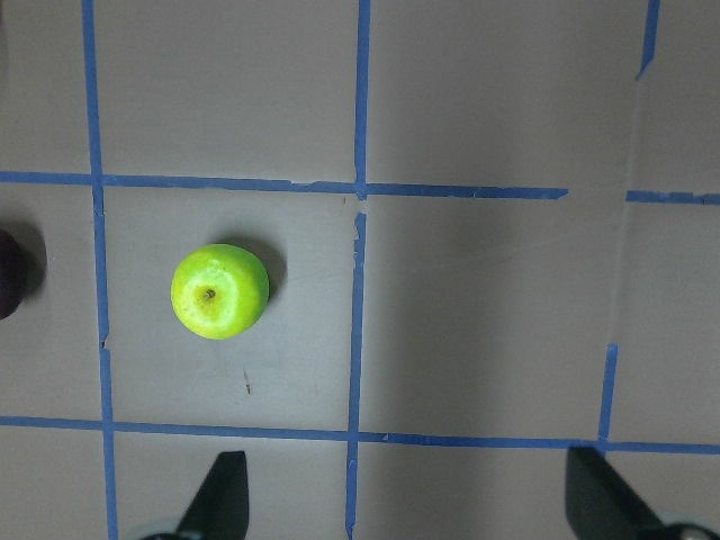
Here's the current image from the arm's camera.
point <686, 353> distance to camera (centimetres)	49
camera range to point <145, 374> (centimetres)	50
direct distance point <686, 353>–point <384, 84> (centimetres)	37
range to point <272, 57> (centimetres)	44
